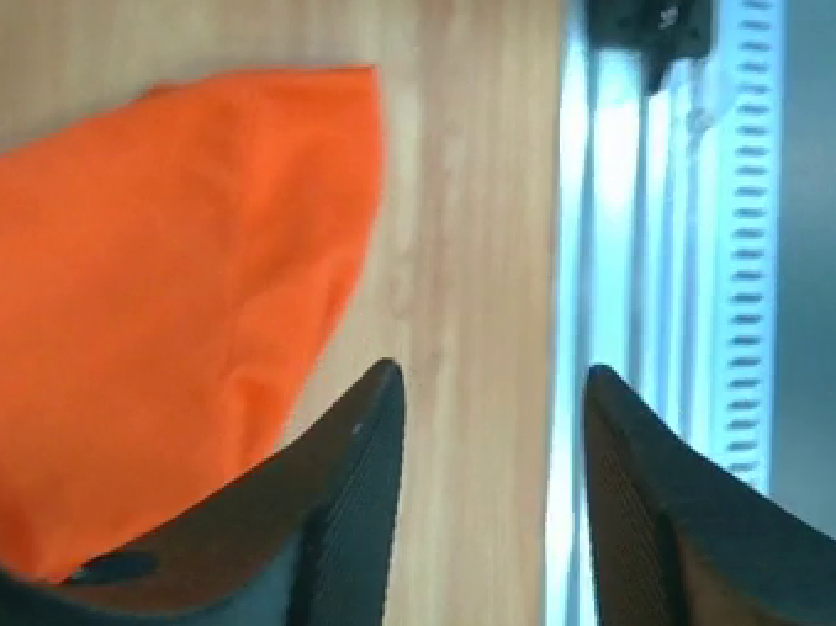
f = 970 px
Q: Hey, is the orange fabric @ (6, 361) within 20 centimeters of your fingertips right now? Answer yes or no.
A: no
